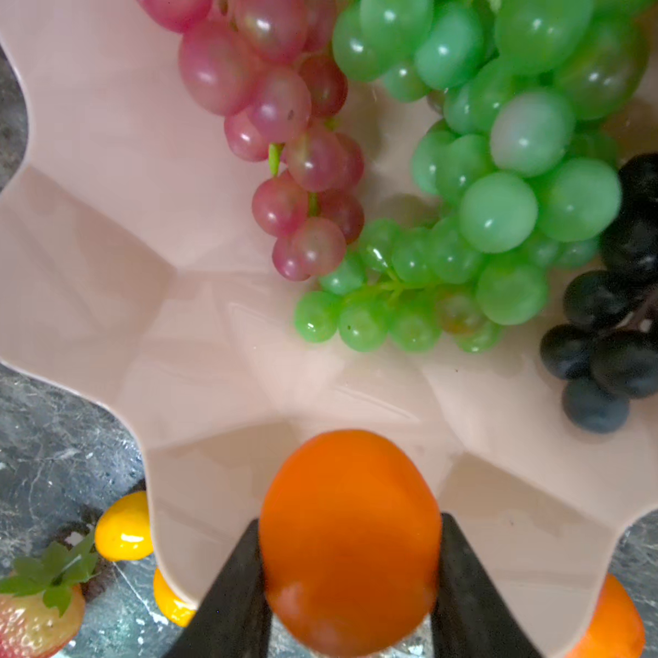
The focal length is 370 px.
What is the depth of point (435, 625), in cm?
8.5
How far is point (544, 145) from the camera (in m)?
0.083
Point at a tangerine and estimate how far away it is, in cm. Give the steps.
Position in the image: (350, 512)
Opposite edges: (261, 554), (440, 532)
Size in pixels = √((440 - 261)² + (554 - 532)²) = 180 px
Physical size ≈ 3.8 cm
Distance from the camera = focal length · physical size / size in pixels = 370 · 3.8 / 180 = 7.8 cm
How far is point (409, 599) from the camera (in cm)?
7.5
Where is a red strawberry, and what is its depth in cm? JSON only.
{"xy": [36, 604], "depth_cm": 16.0}
